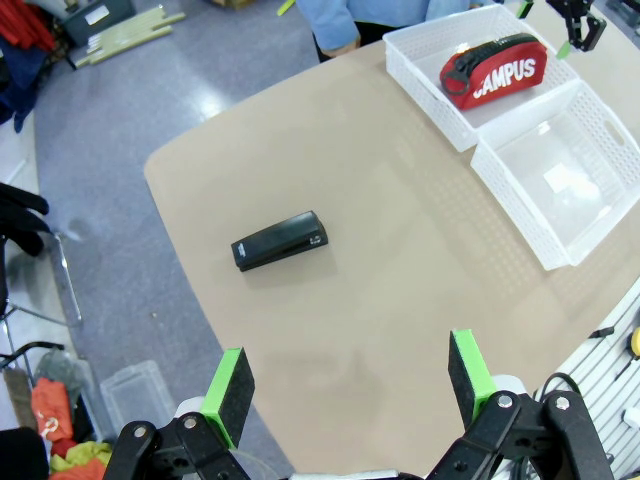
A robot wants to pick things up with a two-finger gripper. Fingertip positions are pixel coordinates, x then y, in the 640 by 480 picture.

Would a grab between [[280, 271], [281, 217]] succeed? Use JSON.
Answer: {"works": true}

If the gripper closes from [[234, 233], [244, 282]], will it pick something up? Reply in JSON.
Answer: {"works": false, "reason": "off_balance"}

